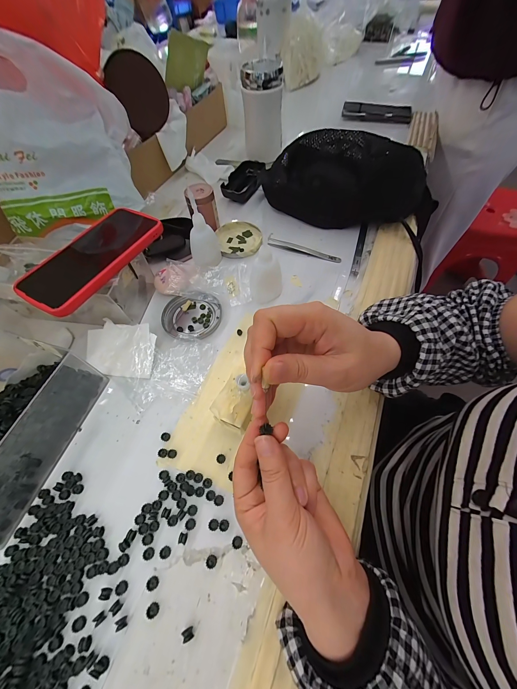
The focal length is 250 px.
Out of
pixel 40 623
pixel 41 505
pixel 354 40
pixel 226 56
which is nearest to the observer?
pixel 40 623

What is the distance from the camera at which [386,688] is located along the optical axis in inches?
5.61

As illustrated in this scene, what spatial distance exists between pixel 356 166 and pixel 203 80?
445mm

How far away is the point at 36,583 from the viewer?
0.205 m

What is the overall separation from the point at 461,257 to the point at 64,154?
3.851 ft

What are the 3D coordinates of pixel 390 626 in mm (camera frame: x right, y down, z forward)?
(87, 185, 162)

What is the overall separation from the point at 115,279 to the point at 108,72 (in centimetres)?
40.7

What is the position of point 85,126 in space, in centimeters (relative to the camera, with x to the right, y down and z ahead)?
(-24.6, -31.0, 35.0)

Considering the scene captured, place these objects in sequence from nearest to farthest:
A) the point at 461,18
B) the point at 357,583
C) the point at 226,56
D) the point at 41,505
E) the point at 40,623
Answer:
1. the point at 357,583
2. the point at 40,623
3. the point at 41,505
4. the point at 461,18
5. the point at 226,56

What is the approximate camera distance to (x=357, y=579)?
0.555 ft

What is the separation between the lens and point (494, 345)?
0.268 m

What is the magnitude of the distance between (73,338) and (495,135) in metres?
0.911

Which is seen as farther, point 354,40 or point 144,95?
point 354,40

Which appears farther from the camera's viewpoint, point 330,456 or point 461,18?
point 461,18

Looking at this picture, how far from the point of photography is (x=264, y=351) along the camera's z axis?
0.526 ft

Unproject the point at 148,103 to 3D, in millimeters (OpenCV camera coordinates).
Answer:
(-194, -426, 435)

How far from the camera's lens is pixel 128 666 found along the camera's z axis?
18.4 centimetres

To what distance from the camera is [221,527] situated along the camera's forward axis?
219 millimetres

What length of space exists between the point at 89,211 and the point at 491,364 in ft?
1.893

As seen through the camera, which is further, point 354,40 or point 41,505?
point 354,40

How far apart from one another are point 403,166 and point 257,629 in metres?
0.538

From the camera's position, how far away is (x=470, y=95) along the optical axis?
50.9 centimetres

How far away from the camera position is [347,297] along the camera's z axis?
1.128 feet
